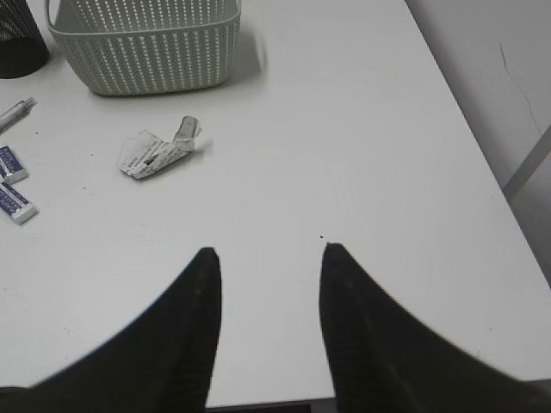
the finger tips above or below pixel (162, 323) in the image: above
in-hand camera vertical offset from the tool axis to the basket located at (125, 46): up 2.7 centimeters
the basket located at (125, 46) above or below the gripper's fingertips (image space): above
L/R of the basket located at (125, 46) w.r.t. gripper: left
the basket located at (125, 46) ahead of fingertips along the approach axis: 36.9 centimeters
